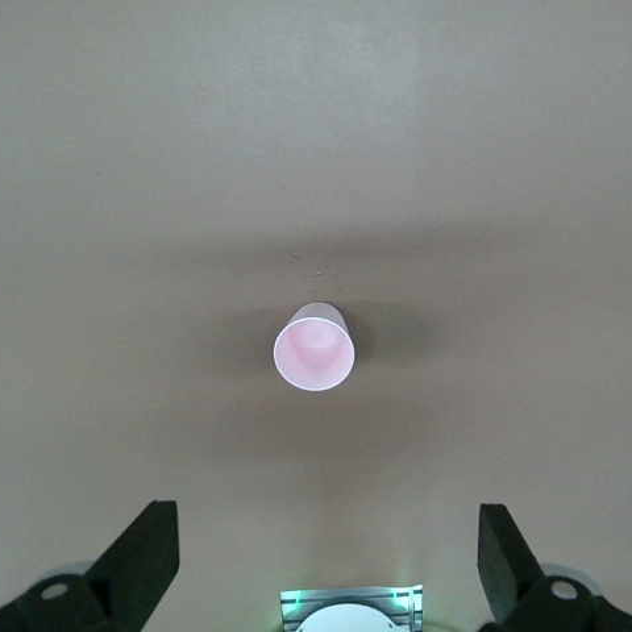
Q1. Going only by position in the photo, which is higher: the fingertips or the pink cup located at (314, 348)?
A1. the pink cup located at (314, 348)

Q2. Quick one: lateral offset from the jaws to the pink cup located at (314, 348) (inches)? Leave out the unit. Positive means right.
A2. -1.7

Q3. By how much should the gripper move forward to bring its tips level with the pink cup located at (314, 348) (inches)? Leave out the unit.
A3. 15.4

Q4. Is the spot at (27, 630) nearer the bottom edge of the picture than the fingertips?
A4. yes

